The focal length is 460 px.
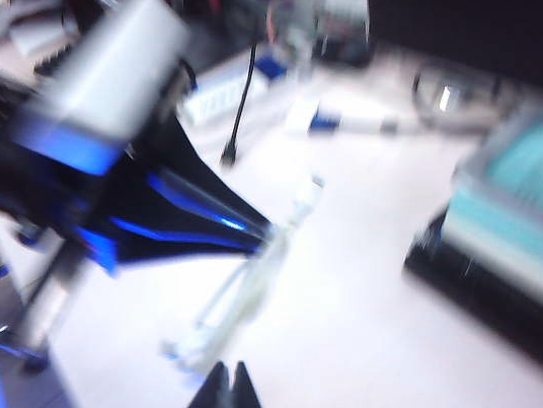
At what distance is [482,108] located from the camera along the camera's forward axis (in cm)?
61.2

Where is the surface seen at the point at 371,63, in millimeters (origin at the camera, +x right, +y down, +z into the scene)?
(164, -230, 747)

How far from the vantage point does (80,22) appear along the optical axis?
1.055 meters

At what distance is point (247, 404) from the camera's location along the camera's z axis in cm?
8.2

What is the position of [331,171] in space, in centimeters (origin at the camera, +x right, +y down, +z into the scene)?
(7.9, -4.3, 59.7)

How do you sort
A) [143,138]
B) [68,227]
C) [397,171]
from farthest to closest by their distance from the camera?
[397,171]
[143,138]
[68,227]

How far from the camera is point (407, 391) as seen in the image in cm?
39.4

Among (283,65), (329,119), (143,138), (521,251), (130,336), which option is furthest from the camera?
(283,65)

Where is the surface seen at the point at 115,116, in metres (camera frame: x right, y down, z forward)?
(-0.046, -0.026, 0.138)

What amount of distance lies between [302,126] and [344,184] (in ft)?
0.413

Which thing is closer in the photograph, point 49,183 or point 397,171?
point 49,183

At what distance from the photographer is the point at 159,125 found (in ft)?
0.719

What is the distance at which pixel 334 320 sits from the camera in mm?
452

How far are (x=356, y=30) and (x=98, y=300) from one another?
0.564 metres

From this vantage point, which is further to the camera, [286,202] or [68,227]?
[286,202]

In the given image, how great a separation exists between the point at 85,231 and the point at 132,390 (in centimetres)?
31.4

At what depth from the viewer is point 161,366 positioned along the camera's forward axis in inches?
18.13

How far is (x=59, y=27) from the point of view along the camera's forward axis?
44.52 inches

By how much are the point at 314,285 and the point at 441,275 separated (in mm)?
127

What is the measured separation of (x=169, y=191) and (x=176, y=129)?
3.1cm

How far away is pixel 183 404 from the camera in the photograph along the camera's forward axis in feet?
1.412

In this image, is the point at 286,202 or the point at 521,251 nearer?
the point at 521,251

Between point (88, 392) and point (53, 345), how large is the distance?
8.0cm
